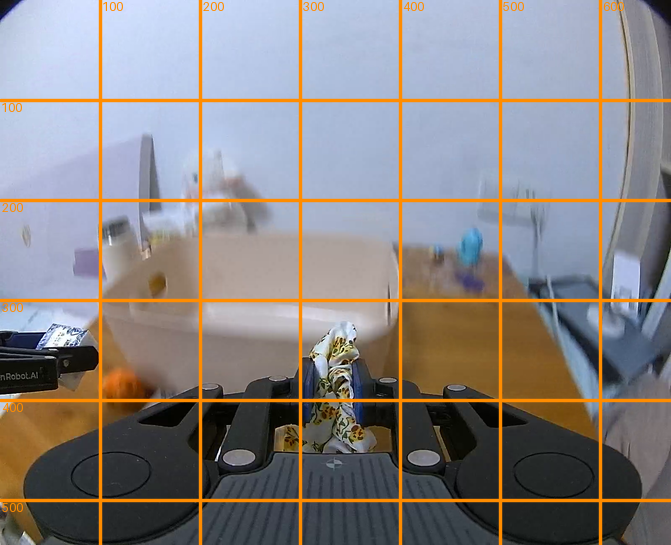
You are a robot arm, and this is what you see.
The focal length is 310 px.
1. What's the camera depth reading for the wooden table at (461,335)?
~0.396 metres.
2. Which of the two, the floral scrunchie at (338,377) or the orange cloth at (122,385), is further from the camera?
The orange cloth.
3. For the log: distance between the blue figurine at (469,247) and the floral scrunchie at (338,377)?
~0.534 metres.
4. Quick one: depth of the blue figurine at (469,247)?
~0.570 metres.
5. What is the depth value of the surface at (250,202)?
~0.696 metres.
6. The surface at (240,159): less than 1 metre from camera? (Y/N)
Y.
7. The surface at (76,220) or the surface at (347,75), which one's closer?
The surface at (347,75).
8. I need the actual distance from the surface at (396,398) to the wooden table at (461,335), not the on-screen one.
~0.347 metres.
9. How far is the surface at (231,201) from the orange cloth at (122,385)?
~0.450 metres.
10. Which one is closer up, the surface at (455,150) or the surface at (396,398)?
The surface at (396,398).
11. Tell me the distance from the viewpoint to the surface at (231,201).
~0.617 metres.
